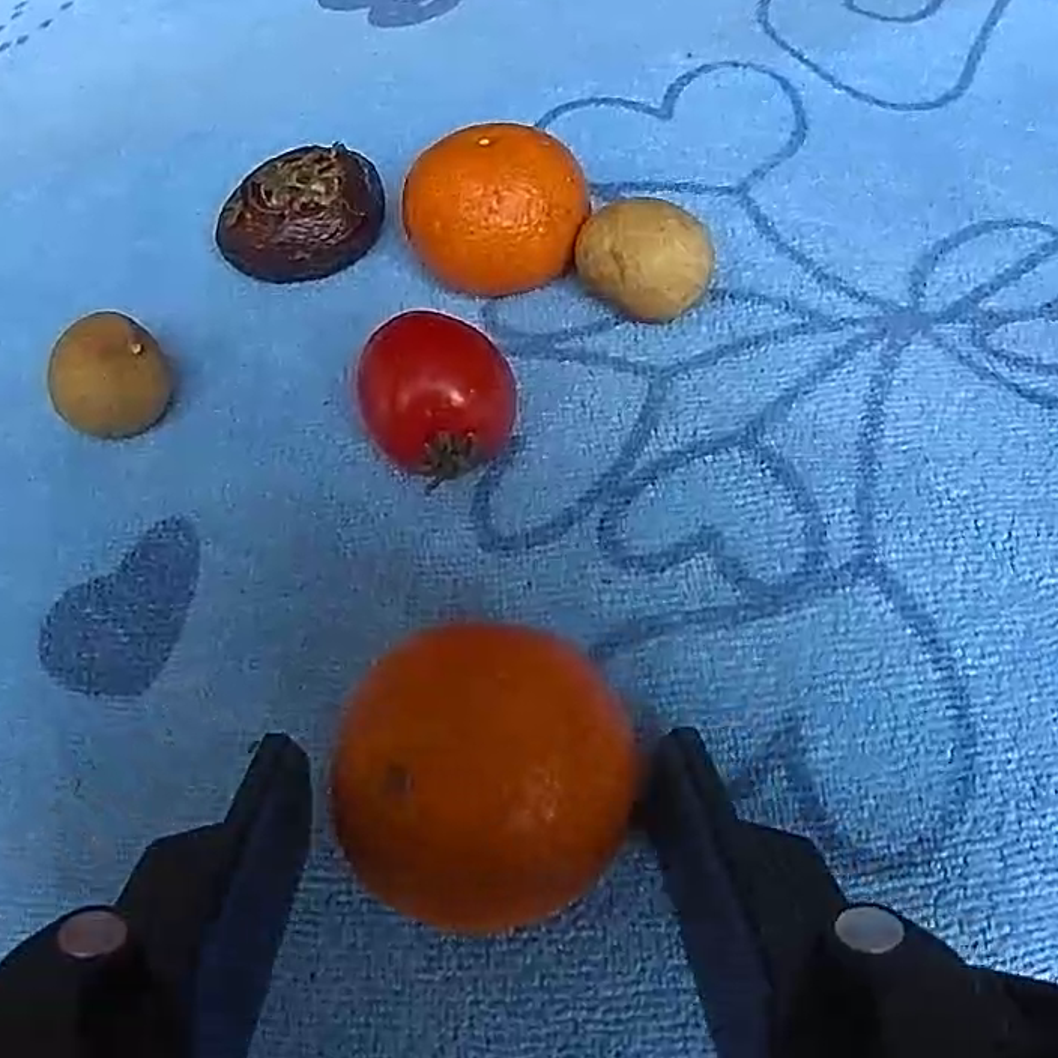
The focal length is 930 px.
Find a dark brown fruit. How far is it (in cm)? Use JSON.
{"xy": [302, 215], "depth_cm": 19.9}
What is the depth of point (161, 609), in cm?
15.7
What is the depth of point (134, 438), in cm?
18.6
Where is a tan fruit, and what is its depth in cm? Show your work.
Pixel: (643, 260)
Edge pixels: (583, 227), (708, 289)
Size in the image = √((708 − 583)² + (289 − 227)²) = 140 px
Real size ≈ 2.7 cm
Distance = focal length × real size / size in the image = 930 × 2.7 / 140 = 17.9 cm
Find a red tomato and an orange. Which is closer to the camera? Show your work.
Red tomato: pixel (438, 392), depth ≈ 15.1 cm
Orange: pixel (486, 776), depth ≈ 9.9 cm
Comparison: 9.9 < 15.1
Answer: orange
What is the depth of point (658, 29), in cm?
25.9
